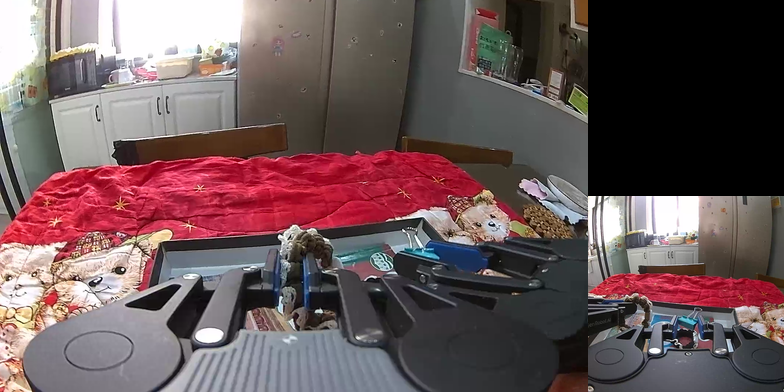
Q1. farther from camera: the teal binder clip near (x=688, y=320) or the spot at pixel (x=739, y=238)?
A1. Probably the spot at pixel (x=739, y=238).

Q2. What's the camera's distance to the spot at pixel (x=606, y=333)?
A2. Its depth is about 0.226 meters.

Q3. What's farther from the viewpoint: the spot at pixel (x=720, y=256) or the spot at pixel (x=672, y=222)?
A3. The more distant is the spot at pixel (x=672, y=222).

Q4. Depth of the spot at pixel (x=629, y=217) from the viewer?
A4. The depth is 1.721 meters.

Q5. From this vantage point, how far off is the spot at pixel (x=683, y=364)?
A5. Close to 0.048 meters.

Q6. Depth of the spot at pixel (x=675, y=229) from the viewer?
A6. Roughly 1.895 meters from the viewpoint.

